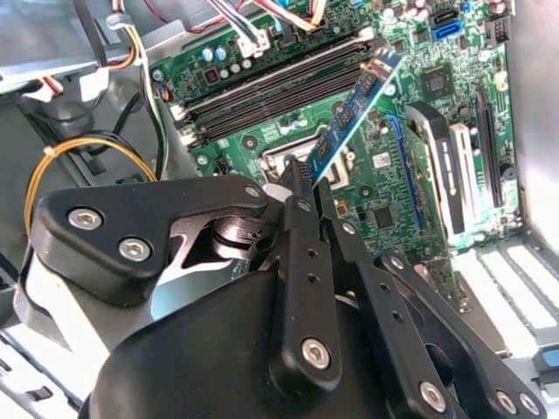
Tell me how far into the scene the spot at pixel (389, 22) sits, measured from the camera.
A. 5.5 inches
B. 9.2 inches
Answer:
B
Which of these is closer to the viewer: the motherboard at pixel (384, 201) or the spot at pixel (421, 347)?
A. the spot at pixel (421, 347)
B. the motherboard at pixel (384, 201)
Answer:
A
What is the depth value of the spot at pixel (52, 237)?
A. 2.7 inches
B. 4.2 inches
Answer:
A
Please tell me the depth of the spot at pixel (40, 250) as seen from the camera.
A. 1.4 inches
B. 5.6 inches
C. 2.8 inches
Answer:
C
Can you tell how far the spot at pixel (49, 171) is from the camera?
A. 7.4 inches
B. 5.0 inches
C. 10.9 inches
Answer:
C
From the camera, how far is the spot at pixel (236, 67)?
A. 17.3 inches
B. 9.5 inches
Answer:
B
